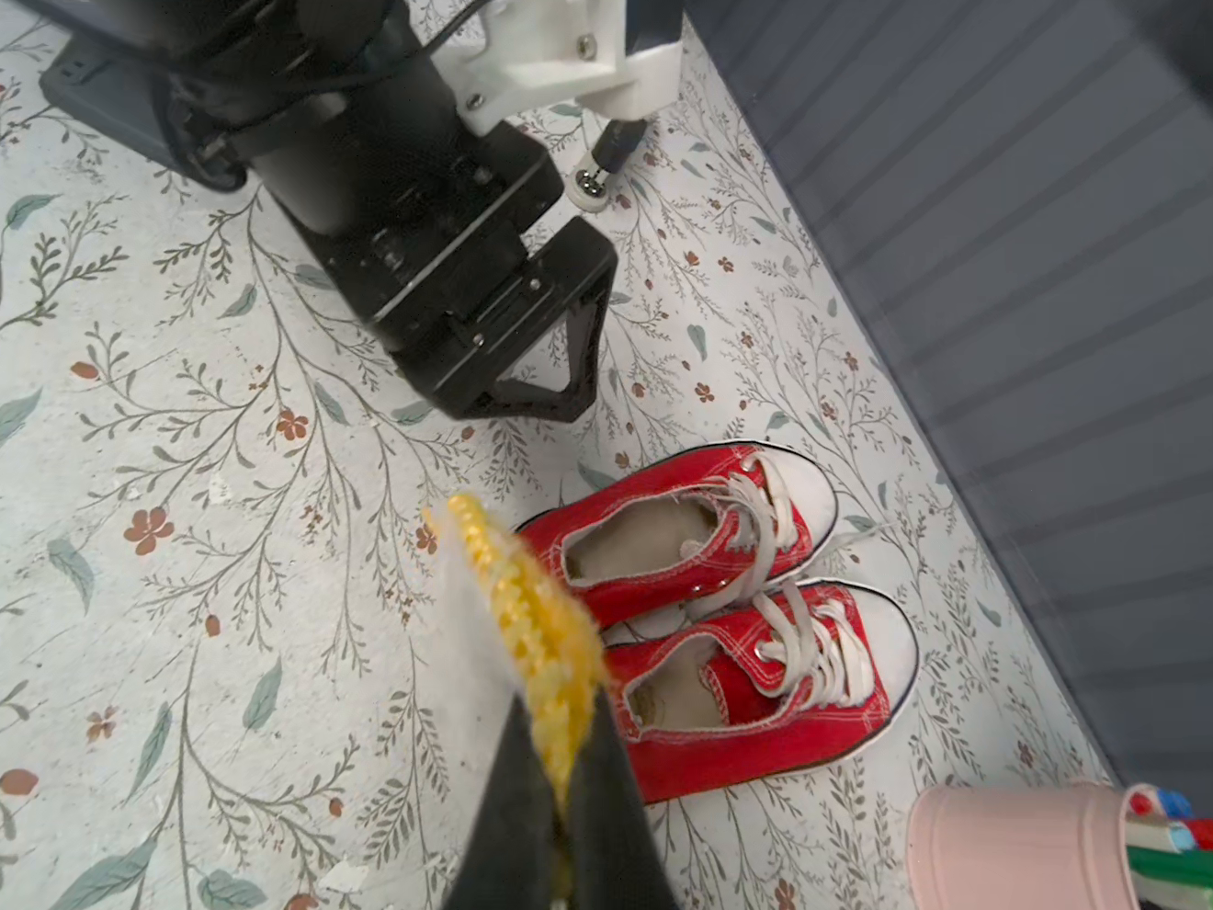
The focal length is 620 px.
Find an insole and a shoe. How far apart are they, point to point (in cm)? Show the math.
Insole: pixel (634, 543), depth ≈ 30.5 cm
Shoe: pixel (763, 692), depth ≈ 30.3 cm
Gap across the image ≈ 9.3 cm
Depth gap = 30.5 - 30.3 = 0.2 cm
Straight-line distance = √(gap across the image² + depth gap²) = √(9.3² + 0.2²) = 9.3 cm
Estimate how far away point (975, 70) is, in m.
0.549
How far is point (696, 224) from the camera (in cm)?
56.2
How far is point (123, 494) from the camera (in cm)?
26.9
